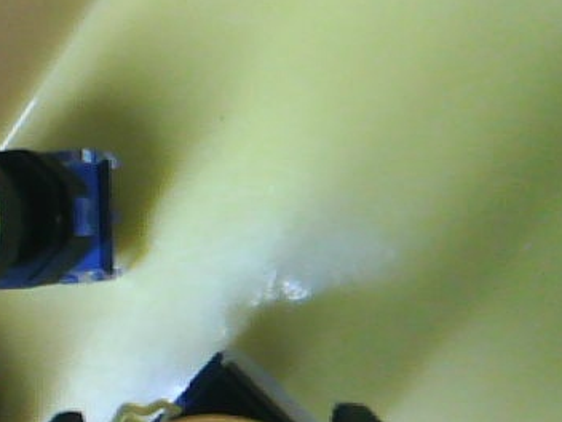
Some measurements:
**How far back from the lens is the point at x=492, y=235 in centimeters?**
18.3 cm or so.

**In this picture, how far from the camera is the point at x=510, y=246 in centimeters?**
Depth: 18.2 cm.

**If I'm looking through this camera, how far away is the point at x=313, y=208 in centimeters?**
Around 18.8 cm.

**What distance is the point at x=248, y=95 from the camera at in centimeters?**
Around 19.1 cm.

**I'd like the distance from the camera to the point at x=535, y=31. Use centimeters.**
Its depth is about 18.3 cm.

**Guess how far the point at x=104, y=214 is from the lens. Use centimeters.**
Close to 17.9 cm.

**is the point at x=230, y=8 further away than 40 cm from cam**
No

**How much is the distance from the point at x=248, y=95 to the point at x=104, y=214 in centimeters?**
The distance is about 4.5 cm.

